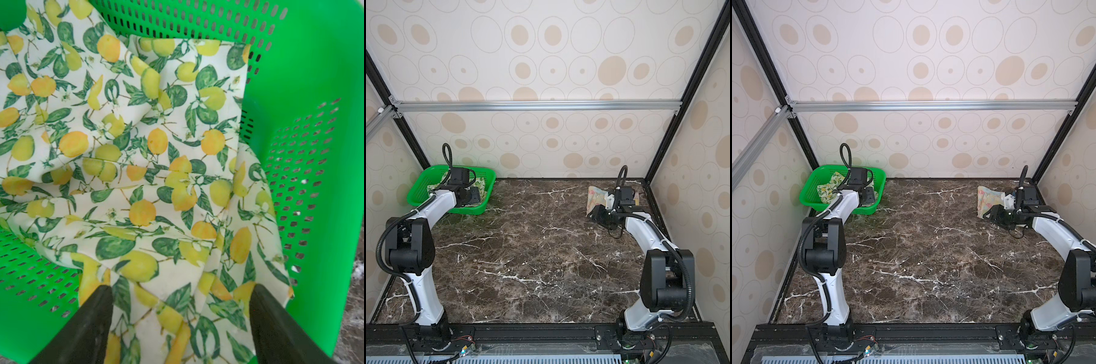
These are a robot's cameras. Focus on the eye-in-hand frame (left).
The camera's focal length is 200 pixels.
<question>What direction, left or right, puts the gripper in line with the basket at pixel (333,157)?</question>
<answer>Right.</answer>
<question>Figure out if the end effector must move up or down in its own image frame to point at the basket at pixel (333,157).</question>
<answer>Up.</answer>
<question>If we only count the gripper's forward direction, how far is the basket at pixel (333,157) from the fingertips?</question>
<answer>5.6 cm.</answer>
